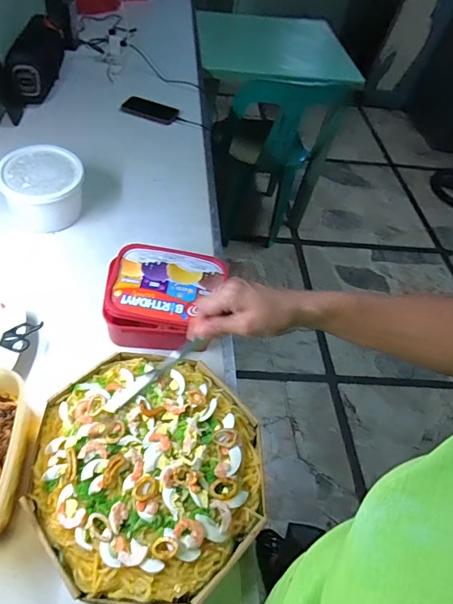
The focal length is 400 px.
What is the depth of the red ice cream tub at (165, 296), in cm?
70.3
